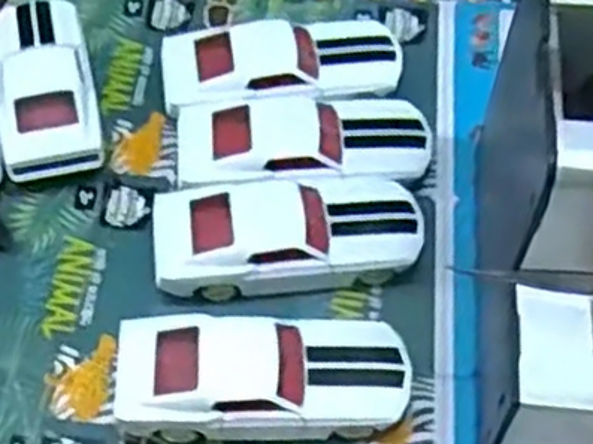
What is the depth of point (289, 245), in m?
0.441
